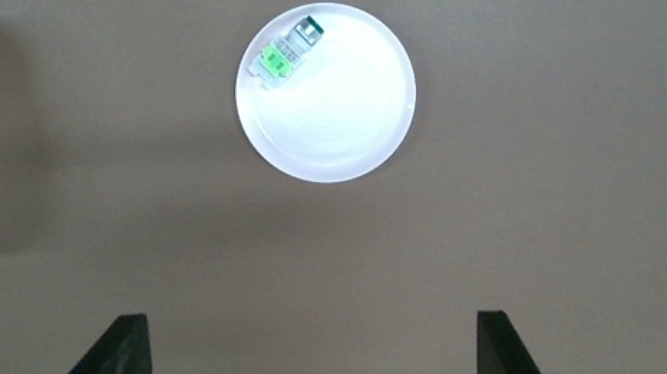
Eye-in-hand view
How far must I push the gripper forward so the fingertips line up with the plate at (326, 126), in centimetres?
42.6
